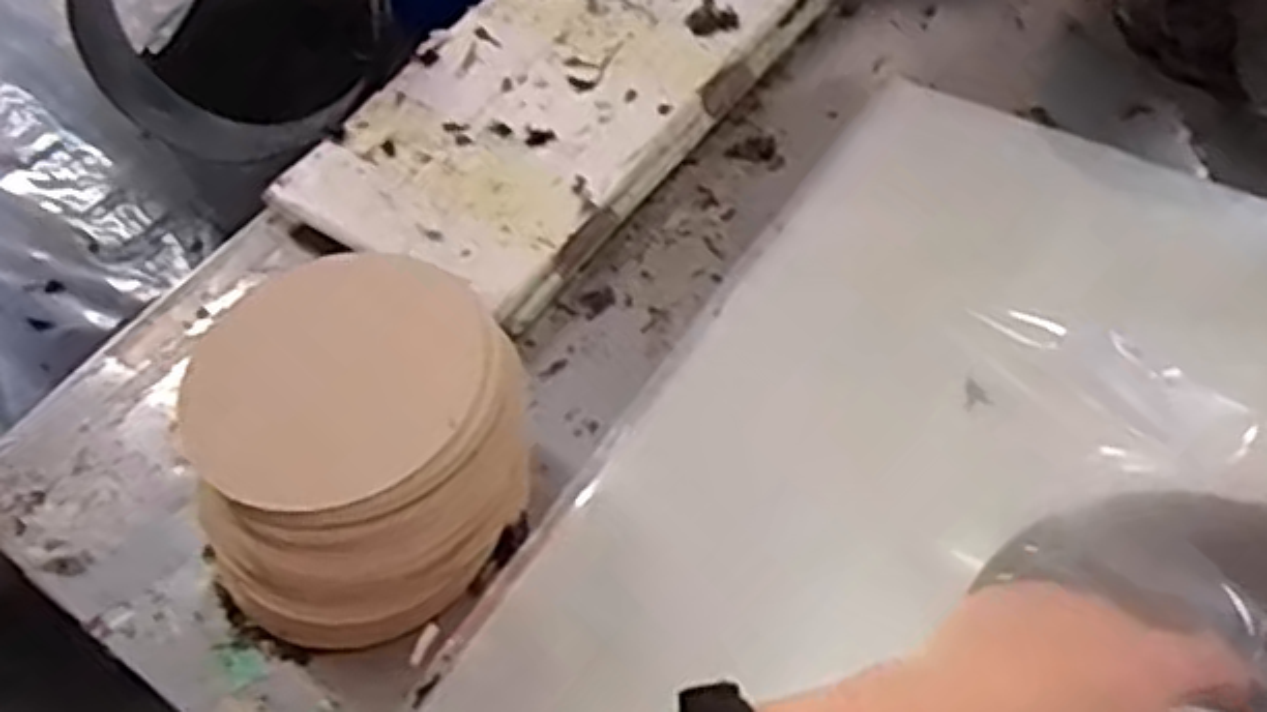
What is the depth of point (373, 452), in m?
0.507
